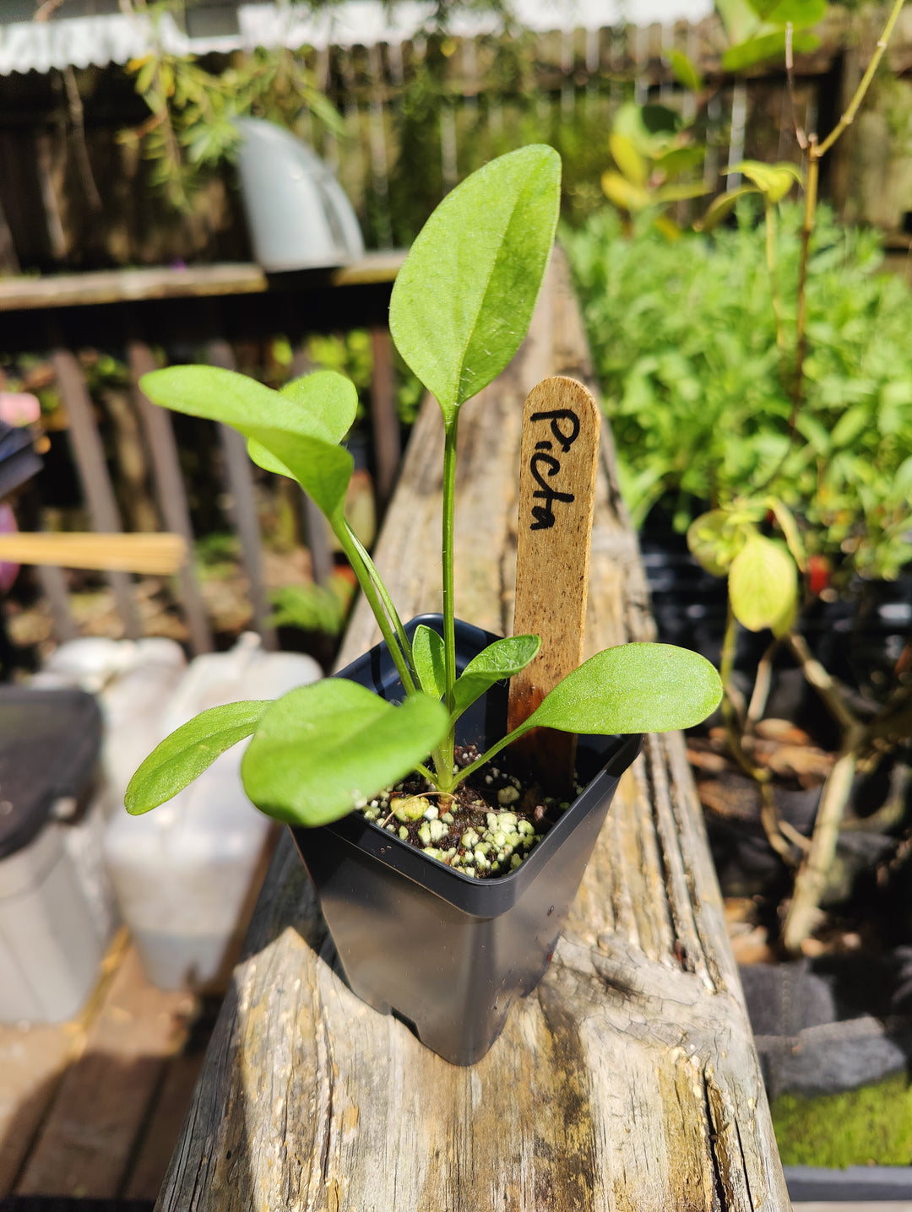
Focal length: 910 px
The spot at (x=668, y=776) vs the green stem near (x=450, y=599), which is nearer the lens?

the green stem near (x=450, y=599)

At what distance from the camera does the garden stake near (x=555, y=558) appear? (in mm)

roughly 222 millimetres

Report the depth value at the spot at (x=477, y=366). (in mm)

roughly 204 millimetres

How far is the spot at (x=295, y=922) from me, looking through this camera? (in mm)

roughly 270 millimetres

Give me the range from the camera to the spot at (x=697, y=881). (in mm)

roughly 270 millimetres

